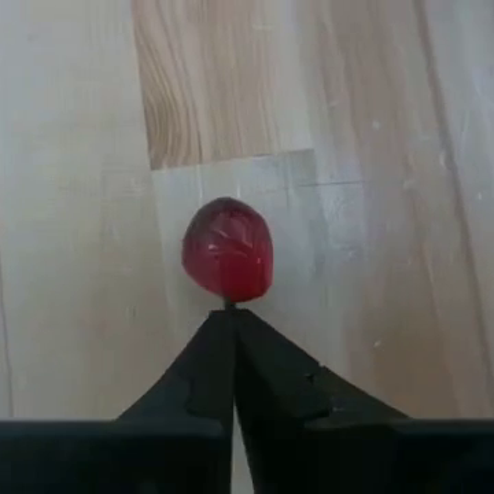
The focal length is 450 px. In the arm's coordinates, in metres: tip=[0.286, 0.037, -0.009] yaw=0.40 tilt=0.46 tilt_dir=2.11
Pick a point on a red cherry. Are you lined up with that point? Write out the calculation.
Red cherry: at (228, 239)
Going straight down, the gripper lands at: (230, 323)
Gap right in the image ≈ 0.000 m
Gap up in the image ≈ 0.020 m
Image right, in the arm's axes = (cos(yaw), sin(yaw)) = (cos(0.40), sin(0.40)) = (0.921, 0.389)
Image up, in the arm's axes = (-sin(yaw), cos(yaw)) = (-0.389, 0.921)
Move = gap right · image right + gap up · image up = 0.000 · (0.921, 0.389) + 0.020 · (-0.389, 0.921) = (-0.008, 0.018) m
New position = tip + move = (0.286, 0.037) + (-0.008, 0.018) = (0.278, 0.055) m
Distance to move = √((-0.008)² + 0.018²) = 0.01970 m
Lined up (within 0.02 m)? 0.01970 < 0.02, so yes
